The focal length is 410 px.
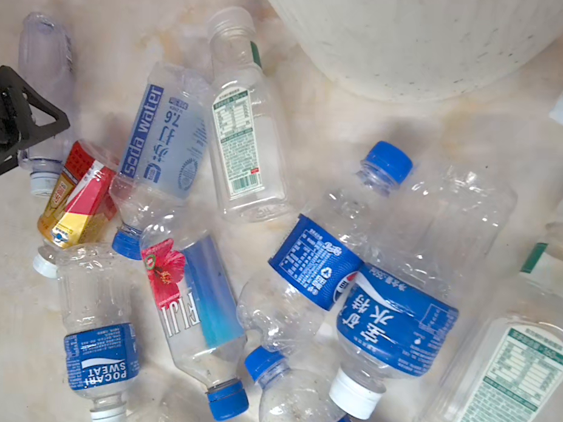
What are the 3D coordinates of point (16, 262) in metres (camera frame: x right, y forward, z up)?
(-0.322, 0.449, -0.058)

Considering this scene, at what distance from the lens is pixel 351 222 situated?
0.925ft

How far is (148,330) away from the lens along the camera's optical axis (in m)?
0.379

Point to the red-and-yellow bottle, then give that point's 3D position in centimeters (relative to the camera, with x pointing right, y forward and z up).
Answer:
[74,203], at (-19.5, 36.0, 0.6)

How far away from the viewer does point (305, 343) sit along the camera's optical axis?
29.7 centimetres

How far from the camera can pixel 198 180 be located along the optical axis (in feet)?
1.262

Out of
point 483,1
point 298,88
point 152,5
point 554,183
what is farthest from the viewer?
point 152,5

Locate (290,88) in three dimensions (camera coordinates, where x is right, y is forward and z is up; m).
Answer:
(0.004, 0.367, 0.096)

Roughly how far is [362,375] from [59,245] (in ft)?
0.961

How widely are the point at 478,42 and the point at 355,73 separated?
0.249 ft

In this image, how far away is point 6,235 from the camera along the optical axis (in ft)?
1.508

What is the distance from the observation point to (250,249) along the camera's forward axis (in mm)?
357

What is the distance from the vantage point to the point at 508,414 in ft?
0.759

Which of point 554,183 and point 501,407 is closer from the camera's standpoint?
point 501,407

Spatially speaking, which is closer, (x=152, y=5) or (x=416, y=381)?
(x=416, y=381)

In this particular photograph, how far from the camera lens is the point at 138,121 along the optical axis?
0.346 meters

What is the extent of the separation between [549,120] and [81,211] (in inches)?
14.60

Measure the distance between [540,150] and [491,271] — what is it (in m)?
0.080
